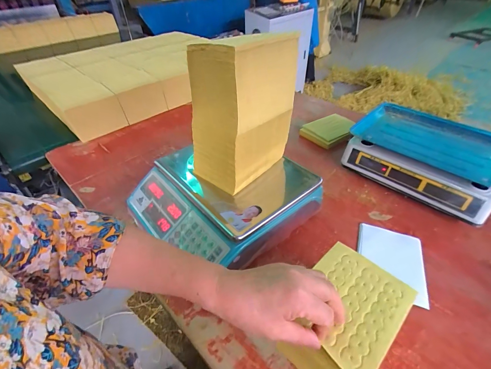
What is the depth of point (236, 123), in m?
0.452
